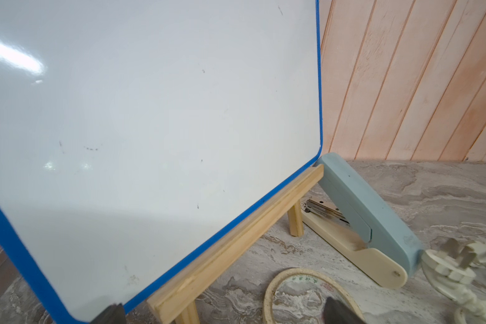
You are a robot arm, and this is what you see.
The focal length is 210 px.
In the gripper's forward direction, the gap from the tips to the whiteboard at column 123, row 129 measures 1.9 inches.
The whiteboard lies to the gripper's left.
